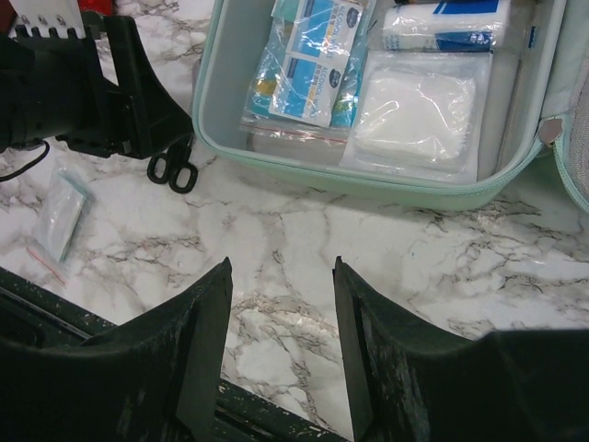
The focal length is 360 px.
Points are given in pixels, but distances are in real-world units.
how far between the point at [134, 80] and the point at [257, 24]
No need to be exact.

11 cm

Give me the depth of the point at [262, 83]. No need to be exact.

31 cm

How much distance separates the camera from the point at [215, 285]? No need to be exact.

12 cm

Is the point at [276, 109] more than 50 cm from where the picture was taken?

no

Estimate the camera's range to the point at [402, 111]. No need to be exact.

26 cm

Let me know the depth of the point at [134, 80]. No need to be exact.

26 cm

Compute the depth of the point at [257, 24] in camera coordinates. No need to be exact.

30 cm

